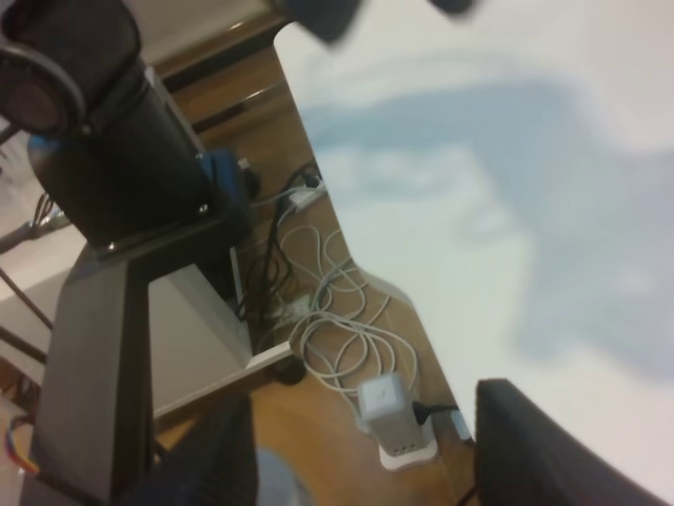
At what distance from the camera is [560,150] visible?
43.7cm

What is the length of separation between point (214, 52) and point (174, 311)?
1.596m

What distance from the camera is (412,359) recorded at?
3.514ft

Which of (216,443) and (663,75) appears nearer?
(216,443)

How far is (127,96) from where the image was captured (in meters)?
0.392

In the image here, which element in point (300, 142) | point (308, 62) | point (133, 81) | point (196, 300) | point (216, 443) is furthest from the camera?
point (300, 142)

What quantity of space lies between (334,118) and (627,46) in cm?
23.9

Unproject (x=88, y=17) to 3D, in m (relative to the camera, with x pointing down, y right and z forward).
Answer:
(-0.135, -0.139, 0.361)

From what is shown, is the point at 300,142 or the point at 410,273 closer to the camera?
the point at 410,273

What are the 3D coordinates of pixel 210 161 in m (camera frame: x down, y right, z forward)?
(-0.073, -0.096, 0.486)

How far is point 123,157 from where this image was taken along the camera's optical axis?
41.0 centimetres

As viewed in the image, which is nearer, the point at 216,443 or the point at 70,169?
the point at 216,443

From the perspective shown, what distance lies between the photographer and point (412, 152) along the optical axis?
0.491m

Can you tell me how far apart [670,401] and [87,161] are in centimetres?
35.3

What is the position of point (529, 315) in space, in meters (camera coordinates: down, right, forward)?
(0.032, 0.106, 0.349)

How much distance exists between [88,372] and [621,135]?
0.379m

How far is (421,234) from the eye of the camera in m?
0.421

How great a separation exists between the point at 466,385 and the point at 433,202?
154 mm

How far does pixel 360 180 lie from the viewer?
48.5 cm

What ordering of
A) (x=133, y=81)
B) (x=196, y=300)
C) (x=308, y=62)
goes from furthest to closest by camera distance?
(x=196, y=300), (x=308, y=62), (x=133, y=81)

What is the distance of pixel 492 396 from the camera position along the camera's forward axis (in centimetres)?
10.7

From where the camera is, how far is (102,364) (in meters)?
0.399

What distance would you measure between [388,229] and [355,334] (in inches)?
28.76
